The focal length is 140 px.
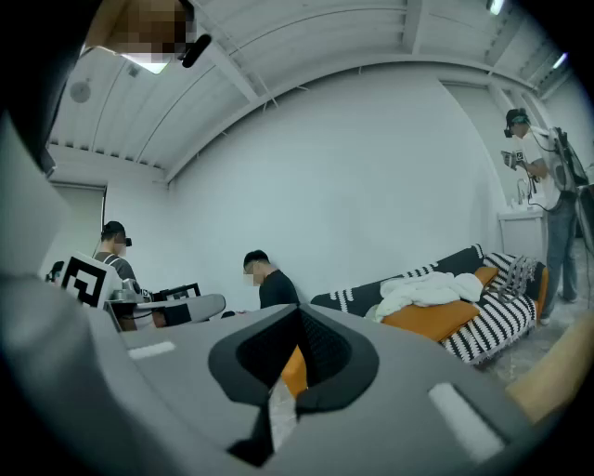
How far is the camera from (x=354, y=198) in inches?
40.00

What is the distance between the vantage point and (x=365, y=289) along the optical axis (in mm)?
959

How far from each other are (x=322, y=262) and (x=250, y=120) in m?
1.715

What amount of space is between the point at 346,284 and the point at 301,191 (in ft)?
2.705

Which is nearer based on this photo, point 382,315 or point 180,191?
point 382,315

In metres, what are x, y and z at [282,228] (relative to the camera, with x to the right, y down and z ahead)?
(-0.152, -0.060, 1.203)

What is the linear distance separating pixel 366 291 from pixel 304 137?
4.511 ft

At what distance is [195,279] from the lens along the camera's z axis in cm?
164.2

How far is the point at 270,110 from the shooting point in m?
1.229

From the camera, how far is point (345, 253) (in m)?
1.044

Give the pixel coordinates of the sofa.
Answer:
(492, 321)

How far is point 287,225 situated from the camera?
118.8 centimetres

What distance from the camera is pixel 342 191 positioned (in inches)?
41.04

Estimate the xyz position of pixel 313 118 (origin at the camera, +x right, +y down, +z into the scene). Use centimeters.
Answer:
(11.8, -107.9, 109.3)

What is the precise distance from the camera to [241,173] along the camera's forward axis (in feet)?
4.396

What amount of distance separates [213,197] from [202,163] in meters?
0.603

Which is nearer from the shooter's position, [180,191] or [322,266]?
[322,266]

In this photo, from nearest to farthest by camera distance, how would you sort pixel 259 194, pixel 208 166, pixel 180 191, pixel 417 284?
pixel 417 284 < pixel 259 194 < pixel 208 166 < pixel 180 191
